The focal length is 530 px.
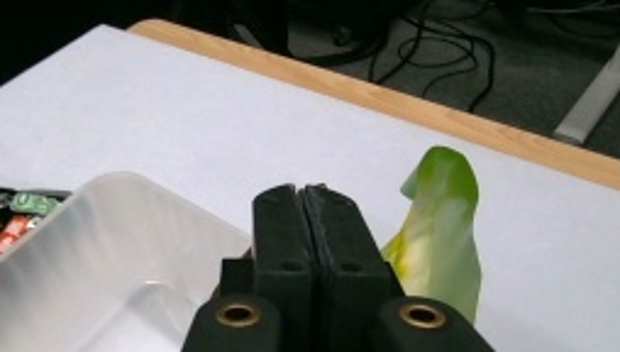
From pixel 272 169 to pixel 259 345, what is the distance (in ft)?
1.172

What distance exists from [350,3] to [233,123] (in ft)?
4.351

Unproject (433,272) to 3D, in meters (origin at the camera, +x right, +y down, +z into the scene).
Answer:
(0.037, 0.029, 0.164)

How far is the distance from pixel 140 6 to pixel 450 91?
0.904m

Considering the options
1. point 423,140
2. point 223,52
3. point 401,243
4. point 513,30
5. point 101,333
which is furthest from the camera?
point 513,30

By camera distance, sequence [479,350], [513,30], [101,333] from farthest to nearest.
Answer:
[513,30], [101,333], [479,350]

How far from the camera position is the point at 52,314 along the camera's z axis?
0.950 ft

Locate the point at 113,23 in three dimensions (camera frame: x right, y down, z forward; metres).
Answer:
(-0.532, -0.413, 1.414)

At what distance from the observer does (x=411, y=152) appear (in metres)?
0.426

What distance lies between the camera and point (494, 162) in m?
0.411

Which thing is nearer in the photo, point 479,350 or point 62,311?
point 479,350

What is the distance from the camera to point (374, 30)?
1.775 m

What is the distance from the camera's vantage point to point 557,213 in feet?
1.225

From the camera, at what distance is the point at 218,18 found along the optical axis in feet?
5.313

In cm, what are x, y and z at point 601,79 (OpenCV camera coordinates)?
(76.8, -25.3, 151.4)

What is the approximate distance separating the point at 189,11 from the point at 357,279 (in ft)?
5.257

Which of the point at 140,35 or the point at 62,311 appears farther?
the point at 140,35

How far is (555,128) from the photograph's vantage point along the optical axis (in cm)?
142.9

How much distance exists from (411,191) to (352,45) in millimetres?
1650

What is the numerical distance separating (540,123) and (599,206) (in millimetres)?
1155

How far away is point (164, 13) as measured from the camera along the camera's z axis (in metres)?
1.546

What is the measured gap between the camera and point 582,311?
32.0cm

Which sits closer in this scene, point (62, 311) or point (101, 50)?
point (62, 311)
